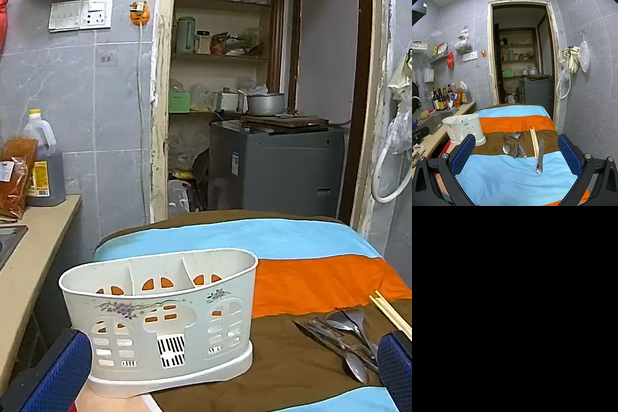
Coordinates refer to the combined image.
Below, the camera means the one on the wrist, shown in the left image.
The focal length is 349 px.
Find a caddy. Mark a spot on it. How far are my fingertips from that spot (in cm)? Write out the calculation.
Where the fingertips would meet: at (234, 324), depth ≈ 13.1 cm
Caddy: at (162, 321), depth ≈ 29.2 cm
Ahead = object depth − fingertip depth = 29.2 − 13.1 = 16.1 cm
Right of the fingertips ≈ -6.3 cm
Down from the fingertips ≈ 4.1 cm
Distance = √(ahead² + right² + down²) = √(16.1² + (-6.3)² + 4.1²) = 17.8 cm
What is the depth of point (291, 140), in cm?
140.7
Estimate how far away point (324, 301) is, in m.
0.501
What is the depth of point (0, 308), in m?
0.415
